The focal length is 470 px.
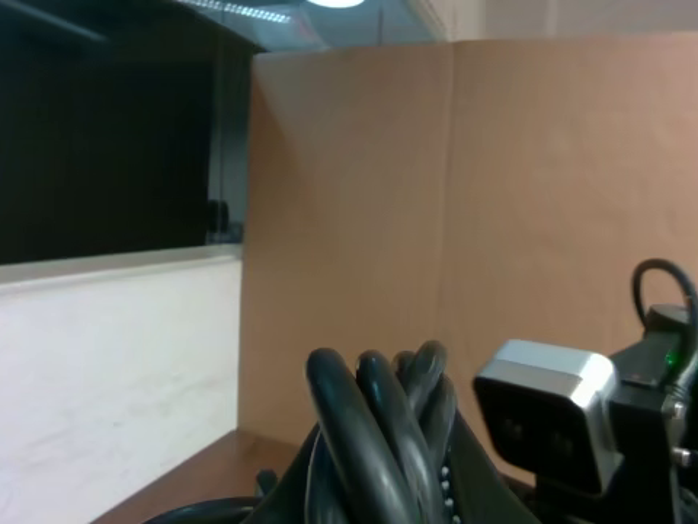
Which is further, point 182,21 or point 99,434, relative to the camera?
point 182,21

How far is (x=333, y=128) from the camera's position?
88.1 centimetres

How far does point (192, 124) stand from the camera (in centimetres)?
96.5

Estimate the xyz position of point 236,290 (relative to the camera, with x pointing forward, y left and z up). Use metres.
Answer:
(0.994, 0.227, -0.058)

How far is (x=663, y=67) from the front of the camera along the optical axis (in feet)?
2.181

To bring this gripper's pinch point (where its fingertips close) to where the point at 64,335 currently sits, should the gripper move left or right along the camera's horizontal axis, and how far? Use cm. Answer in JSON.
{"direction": "left", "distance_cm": 38.8}

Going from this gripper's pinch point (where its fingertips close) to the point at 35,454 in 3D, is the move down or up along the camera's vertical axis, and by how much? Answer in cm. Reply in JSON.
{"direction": "down", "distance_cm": 21.5}

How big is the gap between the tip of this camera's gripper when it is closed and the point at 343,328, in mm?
818

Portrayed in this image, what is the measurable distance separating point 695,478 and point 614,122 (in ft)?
2.153

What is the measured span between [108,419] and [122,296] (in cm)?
18.6

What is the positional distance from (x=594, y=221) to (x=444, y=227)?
0.243m

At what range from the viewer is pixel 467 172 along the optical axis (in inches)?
31.09

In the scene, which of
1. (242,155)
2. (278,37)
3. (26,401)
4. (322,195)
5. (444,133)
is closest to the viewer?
(26,401)

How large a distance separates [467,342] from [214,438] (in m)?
0.540

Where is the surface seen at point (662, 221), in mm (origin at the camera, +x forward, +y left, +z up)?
(674, -479, 61)

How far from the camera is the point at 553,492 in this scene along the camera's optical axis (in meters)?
0.155

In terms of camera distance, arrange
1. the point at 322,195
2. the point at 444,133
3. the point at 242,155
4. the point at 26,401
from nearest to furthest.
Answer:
the point at 26,401 → the point at 444,133 → the point at 322,195 → the point at 242,155

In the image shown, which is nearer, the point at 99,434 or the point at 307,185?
the point at 99,434

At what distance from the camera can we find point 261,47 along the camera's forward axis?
1089 millimetres

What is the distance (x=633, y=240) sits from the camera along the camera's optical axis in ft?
2.270

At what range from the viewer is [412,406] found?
76mm

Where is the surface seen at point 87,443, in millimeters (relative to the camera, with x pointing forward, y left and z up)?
(715, 373, -261)

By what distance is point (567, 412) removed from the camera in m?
0.135

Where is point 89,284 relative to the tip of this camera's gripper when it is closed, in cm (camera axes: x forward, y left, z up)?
(60.4, 37.0, 0.2)

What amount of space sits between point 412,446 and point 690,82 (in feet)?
2.699

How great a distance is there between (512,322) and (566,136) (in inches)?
12.43

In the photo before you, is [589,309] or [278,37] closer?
[589,309]
